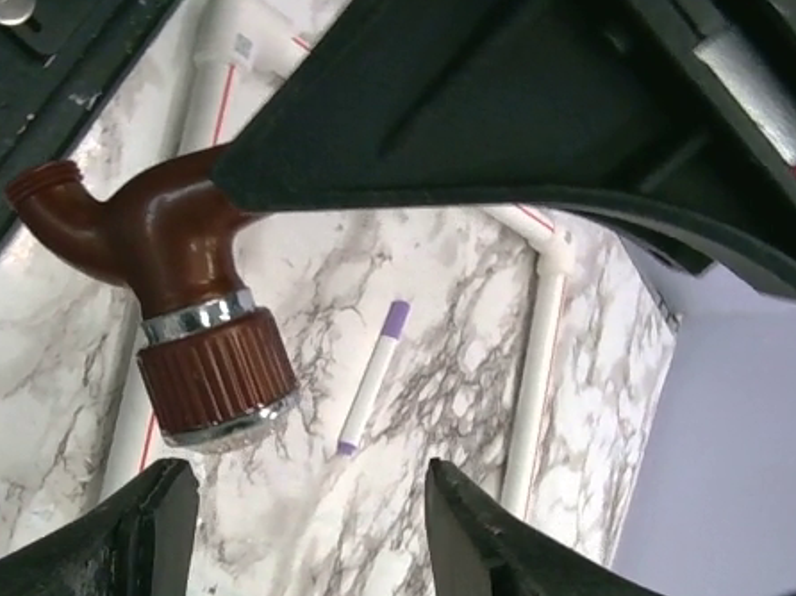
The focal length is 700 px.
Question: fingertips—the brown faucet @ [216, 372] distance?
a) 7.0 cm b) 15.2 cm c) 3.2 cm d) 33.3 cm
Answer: c) 3.2 cm

